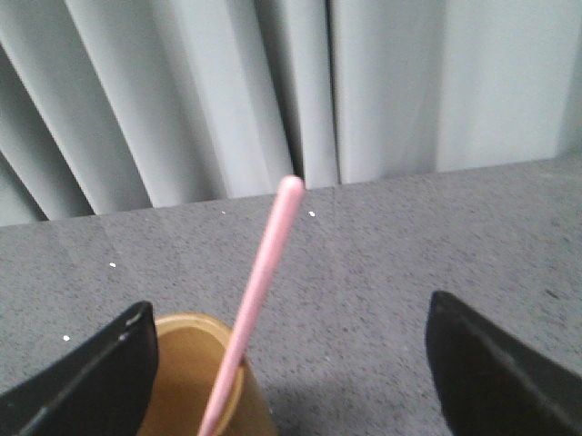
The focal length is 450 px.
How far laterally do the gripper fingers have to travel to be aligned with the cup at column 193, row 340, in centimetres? Left: 5.2 centimetres.
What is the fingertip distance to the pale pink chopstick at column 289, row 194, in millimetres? 51 millimetres.
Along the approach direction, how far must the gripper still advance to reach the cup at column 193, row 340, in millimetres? 94 millimetres.
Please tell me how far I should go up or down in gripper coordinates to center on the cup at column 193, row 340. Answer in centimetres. Down: 7.4 centimetres.
